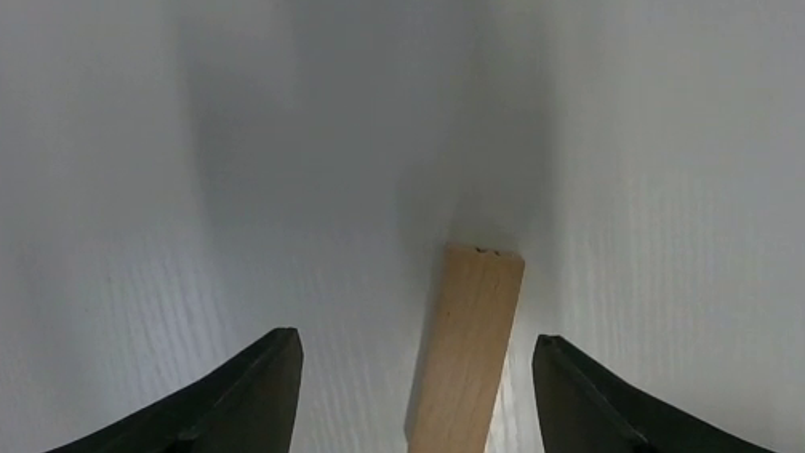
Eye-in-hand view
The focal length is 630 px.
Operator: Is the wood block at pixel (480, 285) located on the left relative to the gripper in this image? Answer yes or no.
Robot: no
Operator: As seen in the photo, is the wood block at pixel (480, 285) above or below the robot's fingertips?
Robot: above
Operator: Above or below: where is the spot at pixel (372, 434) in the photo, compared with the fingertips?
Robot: below
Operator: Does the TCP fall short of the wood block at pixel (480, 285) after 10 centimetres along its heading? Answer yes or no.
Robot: no
